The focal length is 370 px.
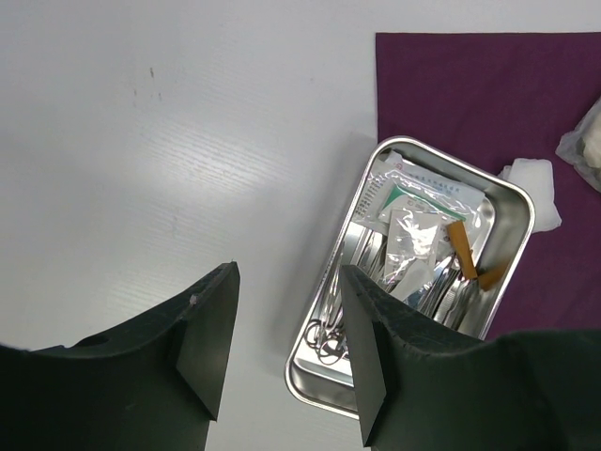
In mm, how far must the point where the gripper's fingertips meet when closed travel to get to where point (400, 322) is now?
70

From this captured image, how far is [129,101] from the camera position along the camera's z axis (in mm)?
311

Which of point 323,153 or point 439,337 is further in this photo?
point 323,153

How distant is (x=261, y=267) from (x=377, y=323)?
259 millimetres

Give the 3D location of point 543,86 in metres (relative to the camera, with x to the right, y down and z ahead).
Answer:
(0.232, -0.139, 0.352)

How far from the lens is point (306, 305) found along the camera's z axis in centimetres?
34.6

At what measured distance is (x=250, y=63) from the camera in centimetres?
32.0

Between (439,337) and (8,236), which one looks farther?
(8,236)

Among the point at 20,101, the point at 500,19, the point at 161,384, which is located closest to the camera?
the point at 161,384

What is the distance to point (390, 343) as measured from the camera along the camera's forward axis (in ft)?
0.236

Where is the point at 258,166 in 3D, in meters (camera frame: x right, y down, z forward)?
(-0.040, -0.057, 0.329)

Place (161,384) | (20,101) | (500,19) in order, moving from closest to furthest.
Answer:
1. (161,384)
2. (20,101)
3. (500,19)

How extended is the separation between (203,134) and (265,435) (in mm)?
289

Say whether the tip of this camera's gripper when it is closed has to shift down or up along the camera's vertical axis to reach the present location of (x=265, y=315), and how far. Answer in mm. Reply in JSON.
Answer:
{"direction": "down", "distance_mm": 62}

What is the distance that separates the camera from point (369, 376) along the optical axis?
0.089 m

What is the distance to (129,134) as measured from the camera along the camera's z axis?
1.029 feet

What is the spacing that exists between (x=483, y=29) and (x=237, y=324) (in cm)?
35.9

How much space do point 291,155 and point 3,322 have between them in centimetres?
29.0

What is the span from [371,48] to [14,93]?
0.306m

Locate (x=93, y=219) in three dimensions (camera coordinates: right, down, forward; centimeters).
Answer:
(-18.2, -1.0, 31.7)

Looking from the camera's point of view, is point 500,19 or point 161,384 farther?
point 500,19

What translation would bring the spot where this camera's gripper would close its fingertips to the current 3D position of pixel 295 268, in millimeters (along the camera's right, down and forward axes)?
(-1, 19, 192)

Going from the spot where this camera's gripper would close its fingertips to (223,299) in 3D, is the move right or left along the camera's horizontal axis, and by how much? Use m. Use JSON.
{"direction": "left", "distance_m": 0.021}

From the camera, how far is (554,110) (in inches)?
13.98

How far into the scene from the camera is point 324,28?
325 millimetres

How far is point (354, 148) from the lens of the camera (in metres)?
0.338

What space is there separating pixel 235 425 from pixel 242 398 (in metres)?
0.027
